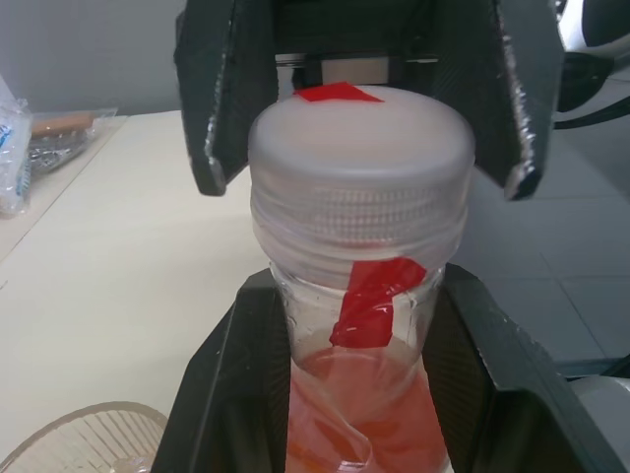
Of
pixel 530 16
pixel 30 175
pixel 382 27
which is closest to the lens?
pixel 530 16

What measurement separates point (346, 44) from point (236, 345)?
80mm

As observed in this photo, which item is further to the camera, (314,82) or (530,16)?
(314,82)

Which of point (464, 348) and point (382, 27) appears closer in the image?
point (464, 348)

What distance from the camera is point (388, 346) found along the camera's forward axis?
6.9 centimetres

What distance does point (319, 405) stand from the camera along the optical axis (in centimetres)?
8.2

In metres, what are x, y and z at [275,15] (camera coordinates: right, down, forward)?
(-0.010, -0.057, 0.098)

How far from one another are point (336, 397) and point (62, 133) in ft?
2.015

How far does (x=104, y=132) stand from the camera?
0.591m

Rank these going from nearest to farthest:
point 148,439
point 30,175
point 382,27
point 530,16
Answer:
1. point 530,16
2. point 382,27
3. point 148,439
4. point 30,175

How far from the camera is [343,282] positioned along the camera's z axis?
0.059 meters

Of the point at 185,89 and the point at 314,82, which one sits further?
the point at 314,82

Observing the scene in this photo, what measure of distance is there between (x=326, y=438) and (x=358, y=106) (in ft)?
0.235

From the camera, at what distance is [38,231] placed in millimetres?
399

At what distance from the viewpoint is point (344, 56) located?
4.03 inches

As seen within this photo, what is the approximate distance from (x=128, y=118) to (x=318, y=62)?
62.5 cm

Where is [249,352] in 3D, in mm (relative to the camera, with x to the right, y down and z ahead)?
(-10, 18, 62)

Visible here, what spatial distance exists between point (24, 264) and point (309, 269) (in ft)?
1.322

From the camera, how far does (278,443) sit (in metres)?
0.064

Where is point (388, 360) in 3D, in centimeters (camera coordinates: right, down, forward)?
(1.4, 2.3, 7.2)

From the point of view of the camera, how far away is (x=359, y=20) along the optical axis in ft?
0.314

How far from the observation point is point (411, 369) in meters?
0.077
